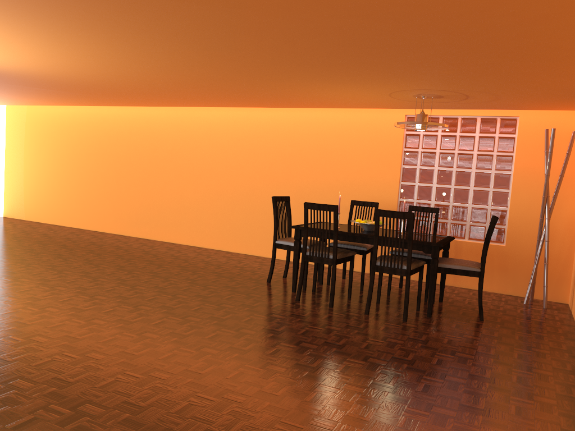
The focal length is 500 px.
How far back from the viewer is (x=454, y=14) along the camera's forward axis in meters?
2.06

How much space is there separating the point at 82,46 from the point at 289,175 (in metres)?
3.02

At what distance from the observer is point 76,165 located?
727cm

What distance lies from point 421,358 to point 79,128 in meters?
6.12

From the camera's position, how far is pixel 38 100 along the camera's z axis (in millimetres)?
6292

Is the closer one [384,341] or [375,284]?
[384,341]

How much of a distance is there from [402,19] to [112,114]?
5621 millimetres

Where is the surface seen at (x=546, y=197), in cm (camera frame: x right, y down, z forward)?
(228, -16, 439)

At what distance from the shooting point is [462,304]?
4.30 meters

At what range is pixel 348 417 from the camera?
2111 mm

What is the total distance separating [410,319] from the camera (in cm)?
372

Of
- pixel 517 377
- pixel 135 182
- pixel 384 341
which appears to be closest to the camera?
pixel 517 377

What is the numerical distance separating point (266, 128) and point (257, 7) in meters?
3.76

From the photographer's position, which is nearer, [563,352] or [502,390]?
[502,390]

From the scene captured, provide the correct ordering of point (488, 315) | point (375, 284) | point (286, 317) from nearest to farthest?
point (286, 317) < point (488, 315) < point (375, 284)

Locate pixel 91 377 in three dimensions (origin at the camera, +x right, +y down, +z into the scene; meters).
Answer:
(-0.91, 0.75, 2.31)

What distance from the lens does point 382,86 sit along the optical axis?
3717 millimetres

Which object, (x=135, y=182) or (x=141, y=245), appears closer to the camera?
(x=141, y=245)

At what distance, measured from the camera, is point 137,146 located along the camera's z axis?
676 cm

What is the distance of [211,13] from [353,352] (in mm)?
1979

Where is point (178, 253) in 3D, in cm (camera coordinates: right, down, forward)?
(-126, 45, 577)

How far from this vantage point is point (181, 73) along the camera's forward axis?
381 cm

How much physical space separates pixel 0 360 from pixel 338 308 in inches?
90.6
